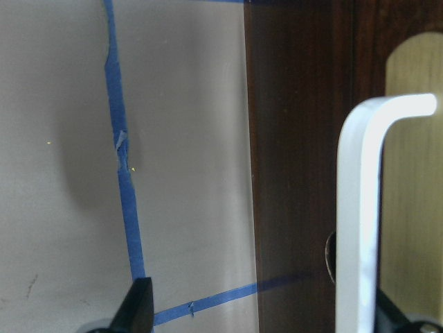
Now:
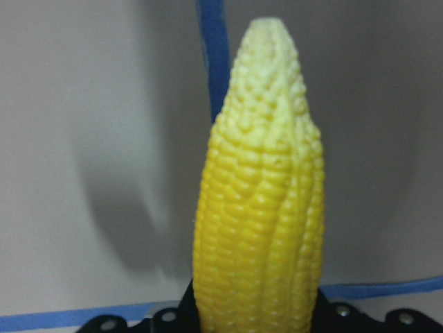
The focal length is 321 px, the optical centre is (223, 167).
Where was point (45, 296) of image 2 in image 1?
out of view
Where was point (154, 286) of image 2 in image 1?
out of view
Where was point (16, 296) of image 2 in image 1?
out of view
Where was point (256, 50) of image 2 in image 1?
out of view
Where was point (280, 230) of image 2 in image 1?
out of view
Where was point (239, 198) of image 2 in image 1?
out of view
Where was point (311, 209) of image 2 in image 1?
out of view
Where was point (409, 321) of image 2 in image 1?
on the gripper
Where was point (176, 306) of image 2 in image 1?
on the gripper
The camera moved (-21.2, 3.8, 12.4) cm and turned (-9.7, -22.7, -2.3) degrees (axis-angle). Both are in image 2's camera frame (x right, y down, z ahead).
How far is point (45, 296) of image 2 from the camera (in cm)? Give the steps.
In image 1: out of view, so can't triangulate
Depth by eye ~ 15.9 cm
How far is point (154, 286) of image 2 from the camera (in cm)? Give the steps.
In image 1: out of view, so can't triangulate
Depth by eye ~ 15.7 cm
